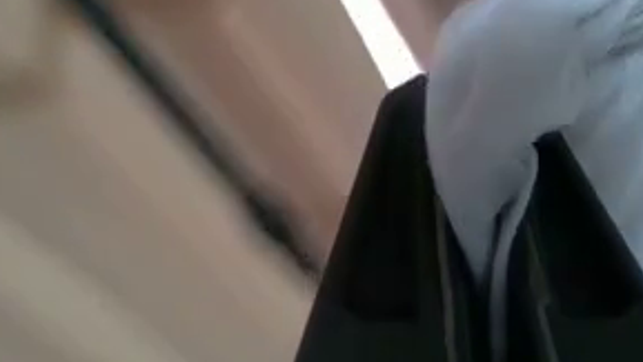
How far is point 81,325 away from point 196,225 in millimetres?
158

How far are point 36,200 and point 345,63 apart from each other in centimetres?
31.2

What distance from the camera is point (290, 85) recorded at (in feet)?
2.426

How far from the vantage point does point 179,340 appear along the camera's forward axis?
85.2 cm

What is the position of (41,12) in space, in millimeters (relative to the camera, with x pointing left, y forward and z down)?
(239, 643, -146)

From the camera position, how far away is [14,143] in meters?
0.677

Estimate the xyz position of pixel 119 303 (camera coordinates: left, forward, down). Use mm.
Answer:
(207, 787, 124)

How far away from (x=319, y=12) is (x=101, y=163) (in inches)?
10.26

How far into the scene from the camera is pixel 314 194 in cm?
82.1

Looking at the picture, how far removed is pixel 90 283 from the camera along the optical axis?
2.495 ft

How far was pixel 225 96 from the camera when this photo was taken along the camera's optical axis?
2.345ft

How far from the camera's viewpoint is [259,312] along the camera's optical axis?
3.017 ft

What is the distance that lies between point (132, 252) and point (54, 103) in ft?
0.586

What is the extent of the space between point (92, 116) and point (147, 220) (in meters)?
0.132

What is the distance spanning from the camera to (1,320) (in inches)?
32.17

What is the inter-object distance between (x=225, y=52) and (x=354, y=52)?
123 mm

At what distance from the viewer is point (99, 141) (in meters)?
0.727

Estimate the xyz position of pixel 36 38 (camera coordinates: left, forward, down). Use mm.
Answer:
(245, 653, -125)
